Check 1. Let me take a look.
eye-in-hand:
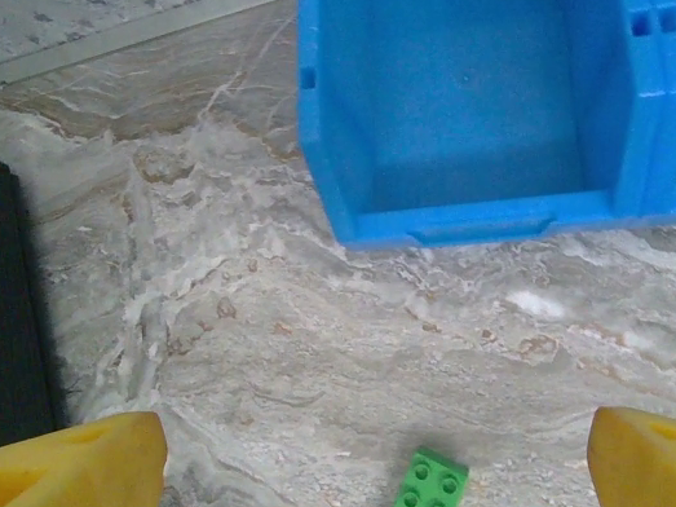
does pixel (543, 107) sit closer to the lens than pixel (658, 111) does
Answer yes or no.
No
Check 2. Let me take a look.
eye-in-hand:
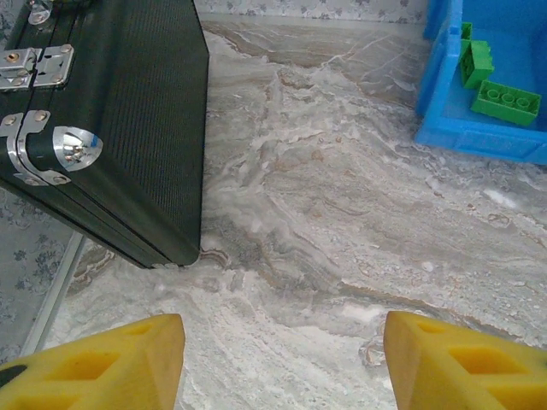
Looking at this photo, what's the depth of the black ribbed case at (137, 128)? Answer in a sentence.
The camera sees the black ribbed case at (137, 128) at a depth of 20.9 centimetres.
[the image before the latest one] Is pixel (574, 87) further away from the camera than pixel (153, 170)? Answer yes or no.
No
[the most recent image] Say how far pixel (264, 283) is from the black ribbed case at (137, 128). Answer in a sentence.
Pixel (264, 283) and the black ribbed case at (137, 128) sit about 19.1 centimetres from each other.
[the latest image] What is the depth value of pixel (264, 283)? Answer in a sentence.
The range from the camera to pixel (264, 283) is 33.3 centimetres.
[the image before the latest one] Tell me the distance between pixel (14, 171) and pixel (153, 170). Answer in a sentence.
The vector from pixel (14, 171) to pixel (153, 170) has a length of 13.2 centimetres.
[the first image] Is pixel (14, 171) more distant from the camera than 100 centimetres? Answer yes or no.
No
